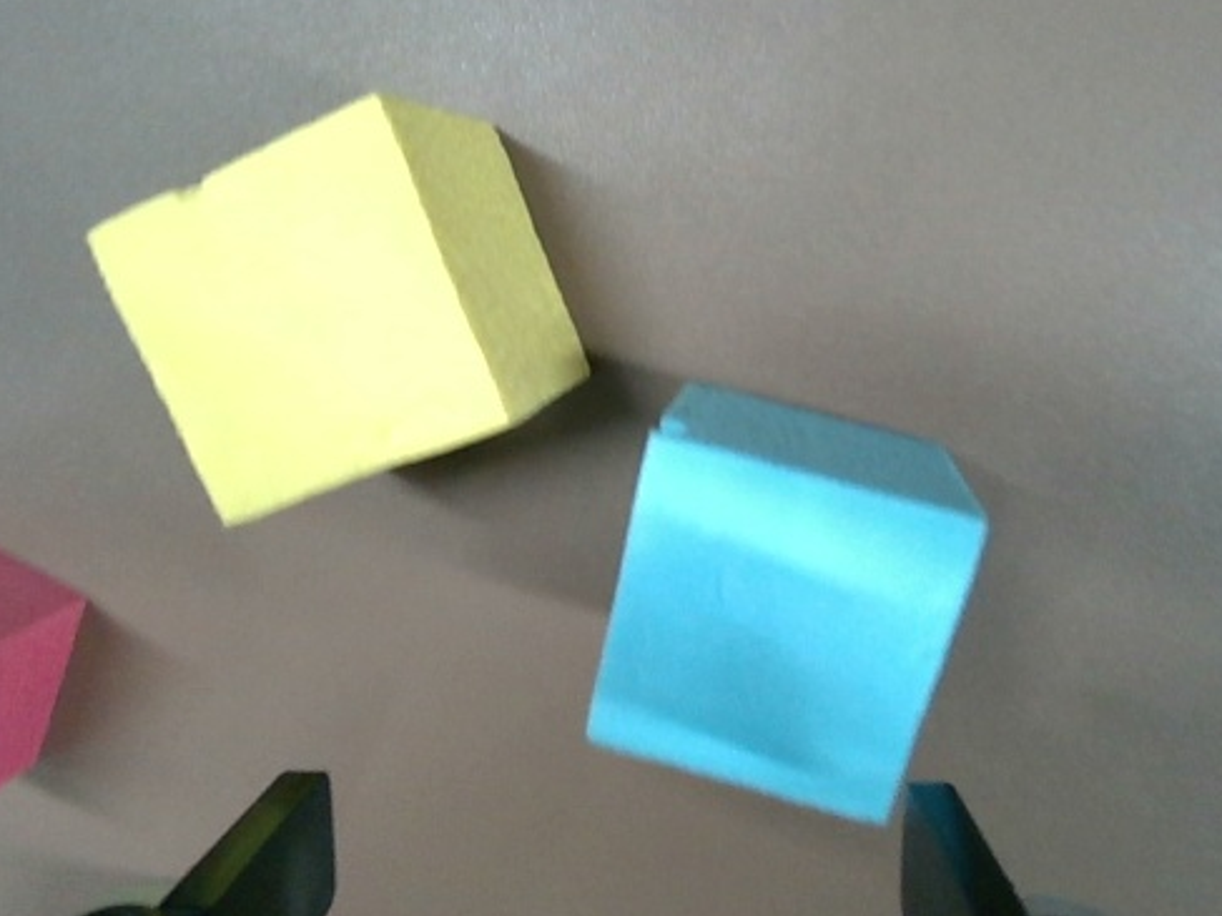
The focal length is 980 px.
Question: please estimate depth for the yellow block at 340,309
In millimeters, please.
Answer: Estimated at 170 millimeters.

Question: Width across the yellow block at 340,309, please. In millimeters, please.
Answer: I'd put it at 81 millimeters.

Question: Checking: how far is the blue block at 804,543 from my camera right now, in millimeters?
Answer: Estimated at 168 millimeters.

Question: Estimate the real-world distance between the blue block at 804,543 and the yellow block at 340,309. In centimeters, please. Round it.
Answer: ~9 centimeters

